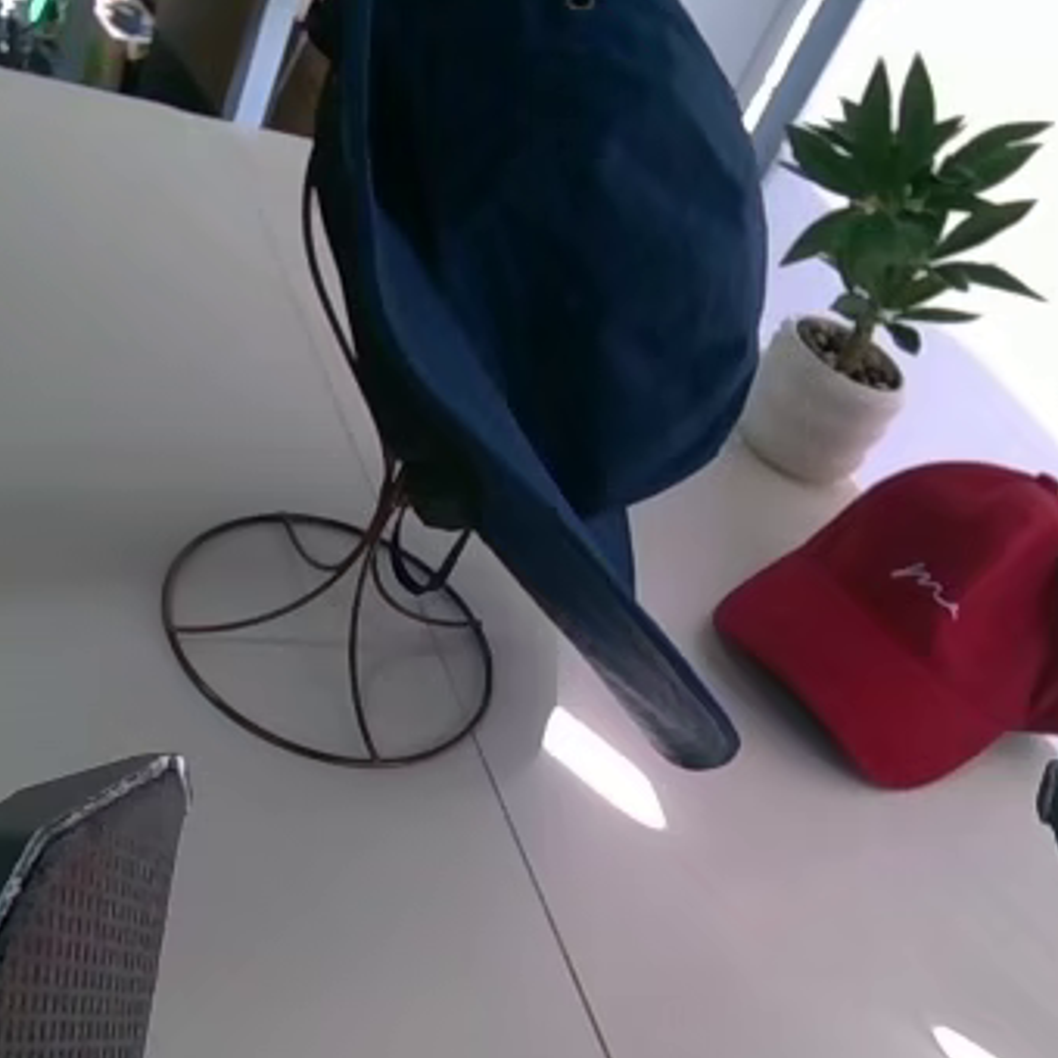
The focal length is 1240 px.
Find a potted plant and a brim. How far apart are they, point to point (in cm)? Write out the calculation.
Potted plant: pixel (910, 225), depth ≈ 78.2 cm
Brim: pixel (903, 729), depth ≈ 65.7 cm
Offset in the image plane ≈ 32.3 cm
Depth offset = 78.2 − 65.7 = 12.5 cm
Total distance = √(offset in the image plane² + depth offset²) = √(32.3² + 12.5²) = 34.6 cm
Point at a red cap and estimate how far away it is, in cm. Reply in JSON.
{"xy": [931, 627], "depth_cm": 67.6}
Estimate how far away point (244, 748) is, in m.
0.497
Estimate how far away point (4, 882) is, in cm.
7.2
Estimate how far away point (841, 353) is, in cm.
86.2
